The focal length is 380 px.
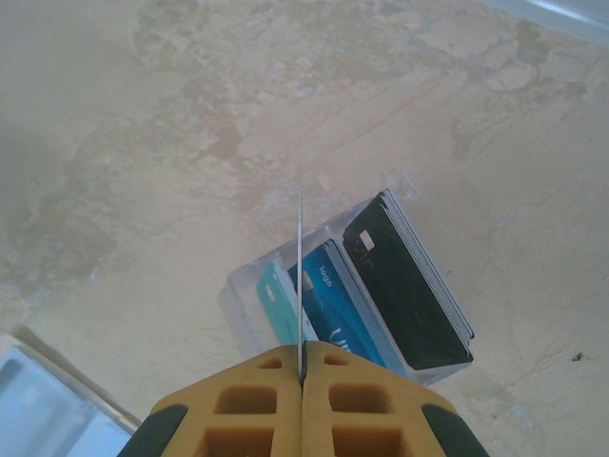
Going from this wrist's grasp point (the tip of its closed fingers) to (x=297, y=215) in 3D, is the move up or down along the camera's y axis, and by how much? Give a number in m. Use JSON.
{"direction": "up", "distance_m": 0.042}

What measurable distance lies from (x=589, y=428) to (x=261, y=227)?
9.89 inches

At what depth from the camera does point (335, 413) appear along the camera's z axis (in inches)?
2.40

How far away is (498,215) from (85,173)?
32.2cm

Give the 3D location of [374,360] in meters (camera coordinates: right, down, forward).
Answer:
(0.038, 0.071, 0.198)

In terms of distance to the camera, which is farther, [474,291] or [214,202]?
[214,202]

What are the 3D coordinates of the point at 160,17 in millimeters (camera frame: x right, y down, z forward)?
(-130, -191, 341)

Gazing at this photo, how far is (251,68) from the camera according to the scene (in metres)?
0.321

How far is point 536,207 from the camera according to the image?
0.909ft

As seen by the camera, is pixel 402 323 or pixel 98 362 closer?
pixel 402 323

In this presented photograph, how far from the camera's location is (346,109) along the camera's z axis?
306 mm

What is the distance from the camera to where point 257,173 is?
293 mm

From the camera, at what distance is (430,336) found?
19.2 cm

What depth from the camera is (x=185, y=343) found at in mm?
259

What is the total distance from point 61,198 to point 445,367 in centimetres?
29.8

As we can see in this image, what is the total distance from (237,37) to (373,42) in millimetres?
120

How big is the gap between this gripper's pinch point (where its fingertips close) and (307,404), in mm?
30

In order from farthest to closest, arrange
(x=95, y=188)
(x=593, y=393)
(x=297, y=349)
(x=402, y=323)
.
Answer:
(x=95, y=188)
(x=593, y=393)
(x=402, y=323)
(x=297, y=349)

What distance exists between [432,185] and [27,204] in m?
0.317

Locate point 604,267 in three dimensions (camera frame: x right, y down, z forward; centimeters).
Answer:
(21.4, 2.9, 26.3)

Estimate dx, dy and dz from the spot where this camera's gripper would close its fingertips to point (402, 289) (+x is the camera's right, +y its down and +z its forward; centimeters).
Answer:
(5.4, 0.1, 10.9)

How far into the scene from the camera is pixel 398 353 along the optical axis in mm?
203

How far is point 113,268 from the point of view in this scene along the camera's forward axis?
0.906ft

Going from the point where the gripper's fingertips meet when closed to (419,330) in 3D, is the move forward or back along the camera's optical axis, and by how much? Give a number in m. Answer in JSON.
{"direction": "forward", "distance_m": 0.103}

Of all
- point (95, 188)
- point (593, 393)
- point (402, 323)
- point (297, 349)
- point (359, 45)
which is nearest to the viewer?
point (297, 349)

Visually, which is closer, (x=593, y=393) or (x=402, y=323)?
(x=402, y=323)

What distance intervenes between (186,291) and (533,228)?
0.257 metres
